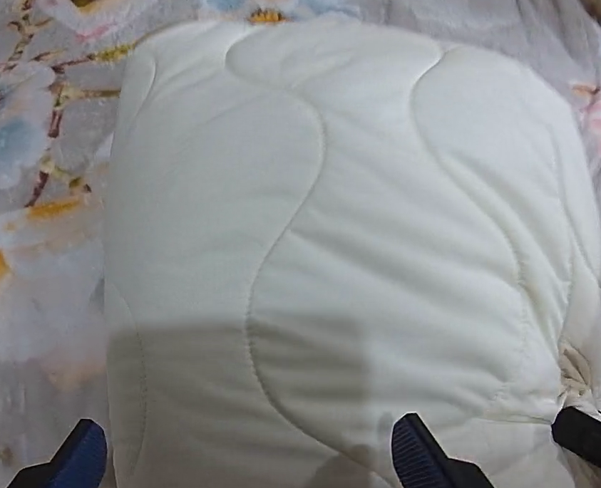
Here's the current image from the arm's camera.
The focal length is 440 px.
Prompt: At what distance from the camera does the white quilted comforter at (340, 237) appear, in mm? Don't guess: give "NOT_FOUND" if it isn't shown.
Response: 153 mm

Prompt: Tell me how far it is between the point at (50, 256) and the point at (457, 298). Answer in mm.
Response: 253 mm

